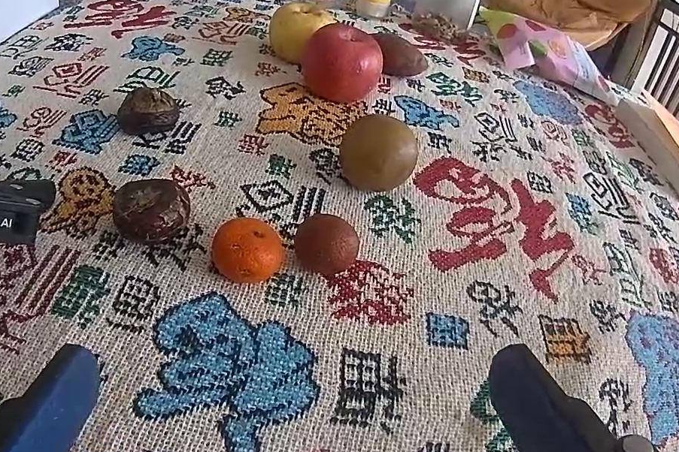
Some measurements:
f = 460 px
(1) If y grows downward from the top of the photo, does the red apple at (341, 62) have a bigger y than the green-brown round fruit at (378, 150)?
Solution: no
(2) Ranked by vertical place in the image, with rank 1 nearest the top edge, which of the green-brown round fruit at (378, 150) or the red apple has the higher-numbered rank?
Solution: the green-brown round fruit
